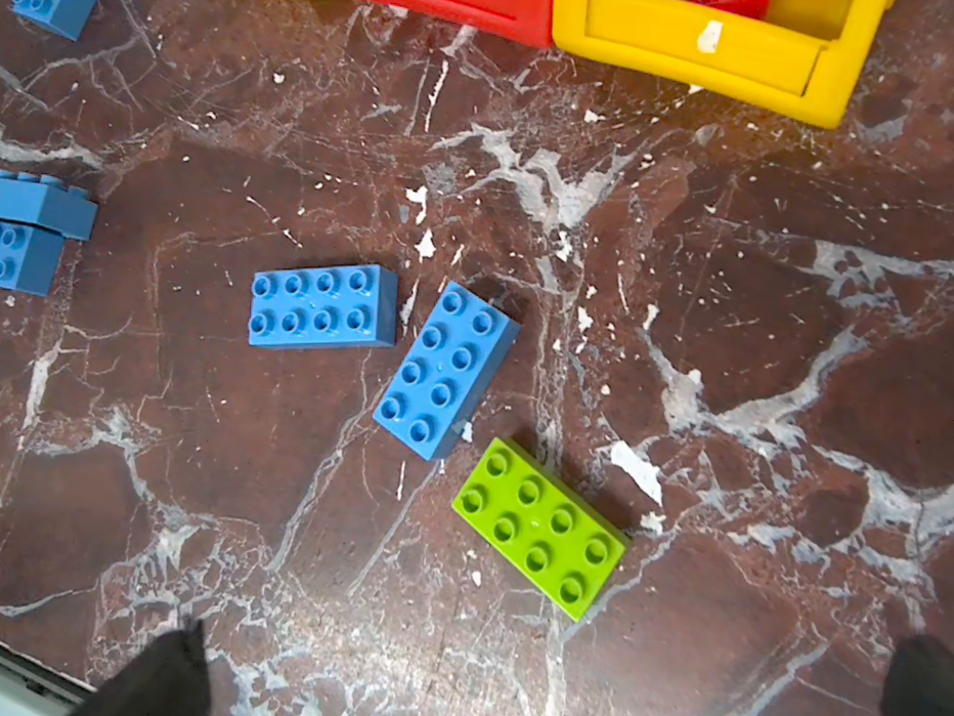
Which way must the yellow bin located at (783, 62) move to reach the small green brick located at (537, 523), left or right?
(1) right
(2) left
Answer: 2
Is the width of the small green brick located at (537, 523) over 0.015 m?
(1) No
(2) Yes
Answer: 2
If someone slid the small green brick located at (537, 523) over to the yellow bin located at (783, 62), would it travel up or down in the frame?
(1) down
(2) up
Answer: 2
